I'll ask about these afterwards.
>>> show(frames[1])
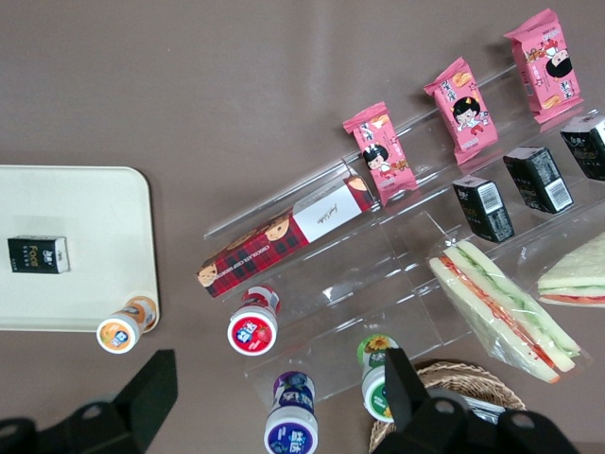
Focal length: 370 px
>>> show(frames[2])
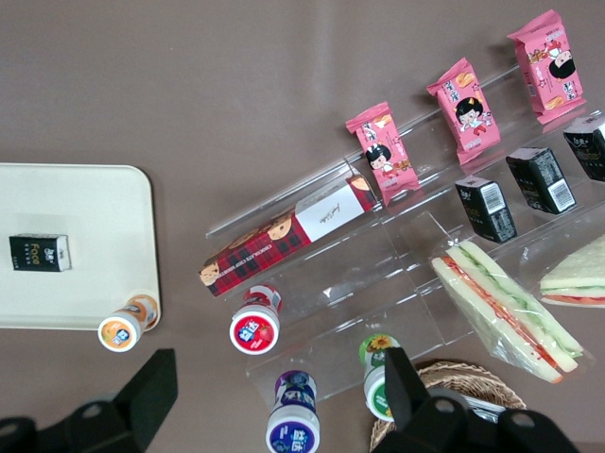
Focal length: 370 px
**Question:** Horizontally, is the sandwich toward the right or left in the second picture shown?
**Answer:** right

